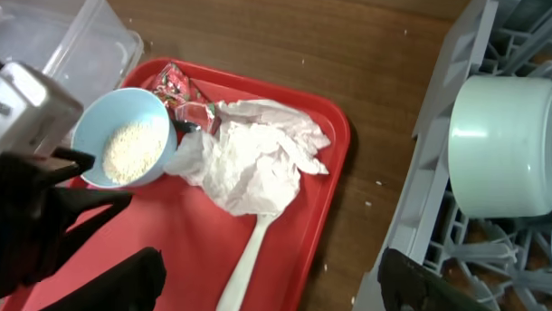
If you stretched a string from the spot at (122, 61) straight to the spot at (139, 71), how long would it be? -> They're about 4.4 cm apart.
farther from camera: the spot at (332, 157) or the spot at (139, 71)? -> The spot at (139, 71) is the more distant one.
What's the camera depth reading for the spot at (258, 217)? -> 31.3 cm, roughly.
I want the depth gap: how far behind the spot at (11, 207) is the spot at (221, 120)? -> Depth difference is 16.1 cm.
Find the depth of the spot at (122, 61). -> The spot at (122, 61) sits about 40.3 cm away.
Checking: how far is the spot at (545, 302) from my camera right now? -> It's 26.0 cm away.
